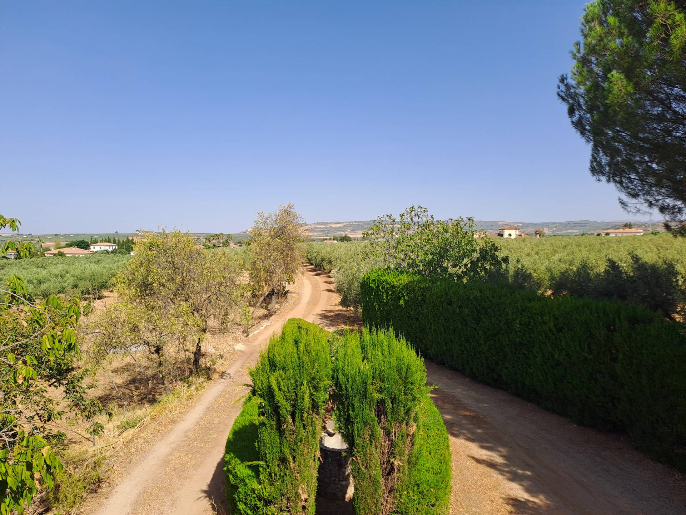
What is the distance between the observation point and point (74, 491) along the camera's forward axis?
729 cm

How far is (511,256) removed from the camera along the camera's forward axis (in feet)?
83.4

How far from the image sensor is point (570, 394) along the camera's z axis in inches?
351

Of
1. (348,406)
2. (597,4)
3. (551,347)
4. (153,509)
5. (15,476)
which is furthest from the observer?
(597,4)

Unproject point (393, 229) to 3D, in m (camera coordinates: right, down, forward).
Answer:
(2.57, -1.43, 18.75)

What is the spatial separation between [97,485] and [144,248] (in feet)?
30.6

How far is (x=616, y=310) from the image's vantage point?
840 centimetres

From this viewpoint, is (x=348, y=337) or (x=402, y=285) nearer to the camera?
(x=348, y=337)

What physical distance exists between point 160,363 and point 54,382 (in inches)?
191

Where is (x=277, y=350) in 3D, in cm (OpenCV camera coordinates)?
(-90, 127, 505)

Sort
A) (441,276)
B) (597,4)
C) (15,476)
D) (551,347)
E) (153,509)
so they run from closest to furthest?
(15,476)
(153,509)
(551,347)
(597,4)
(441,276)

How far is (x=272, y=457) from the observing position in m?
4.91

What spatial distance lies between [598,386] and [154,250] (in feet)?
50.8

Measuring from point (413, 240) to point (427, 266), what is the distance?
150 centimetres

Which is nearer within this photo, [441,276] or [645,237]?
[441,276]

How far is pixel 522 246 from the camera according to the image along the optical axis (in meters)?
36.0

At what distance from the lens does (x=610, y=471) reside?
7.18 meters

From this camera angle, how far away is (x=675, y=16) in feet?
28.0

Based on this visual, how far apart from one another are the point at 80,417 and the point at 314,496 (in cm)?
1450

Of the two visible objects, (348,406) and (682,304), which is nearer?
(348,406)

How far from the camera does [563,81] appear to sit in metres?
14.2

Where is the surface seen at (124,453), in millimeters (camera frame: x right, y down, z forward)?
(-5650, 5067, 9555)

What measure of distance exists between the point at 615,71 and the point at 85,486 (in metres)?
16.5
